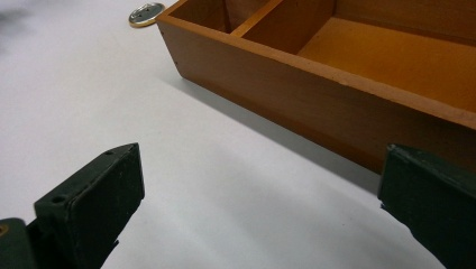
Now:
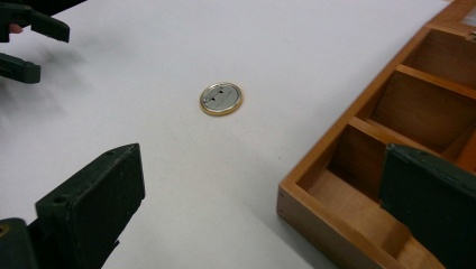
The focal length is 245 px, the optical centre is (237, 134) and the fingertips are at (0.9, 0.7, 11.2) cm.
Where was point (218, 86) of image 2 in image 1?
[146, 6]
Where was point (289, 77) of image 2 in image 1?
out of view
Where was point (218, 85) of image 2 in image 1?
[146, 6]
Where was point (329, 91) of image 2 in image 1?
out of view
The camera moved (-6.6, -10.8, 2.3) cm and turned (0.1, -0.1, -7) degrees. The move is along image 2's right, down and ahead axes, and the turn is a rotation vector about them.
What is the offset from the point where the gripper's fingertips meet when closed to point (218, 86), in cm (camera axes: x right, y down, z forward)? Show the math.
Match in image 1: (146, 6)
Lens distortion: small
Without the rotation = (146, 6) rotated by (-0.1, 0.1, 7) degrees = (163, -3)
Parallax in y = -3 − 86 = -89 px
Pixels from centre = -3 − 134 = -137 px
Depth = (focal length × move down − pixels from centre × move ahead) ÷ parallax = (245 × (-10.8) − (-137) × 2.3) ÷ (-89) = (-2646 − (-315.1)) ÷ (-89) = -2330.9 ÷ (-89) = 26.2 cm
Right of the camera = (x − centre x) × depth ÷ focal length = (218 − 237) × 26.2 ÷ 245 = -2.0 cm
Down from the camera = (y − centre y) × depth ÷ focal length = (86 − 134) × 26.2 ÷ 245 = -5.1 cm
Offset = (right, down, depth) − fingertips = (-2.0, -5.1, 26.2) − (0.9, 0.7, 11.2) = (-2.9, -5.8, 15.0) cm
Is that point where the fingertips would close? no
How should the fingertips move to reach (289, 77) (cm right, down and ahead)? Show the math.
Match in image 1: out of view, so can't triangulate
Depth ≈ 25.6 cm
Right of the camera = (x − centre x) × depth ÷ focal length = (289 − 237) × 25.6 ÷ 245 = 5.4 cm
Down from the camera = (y − centre y) × depth ÷ focal length = (77 − 134) × 25.6 ÷ 245 = -6.0 cm
Offset = (right, down, depth) − fingertips = (5.4, -6.0, 25.6) − (0.9, 0.7, 11.2) = (4.5, -6.7, 14.4) cm
Is that point where the fingertips would close? no
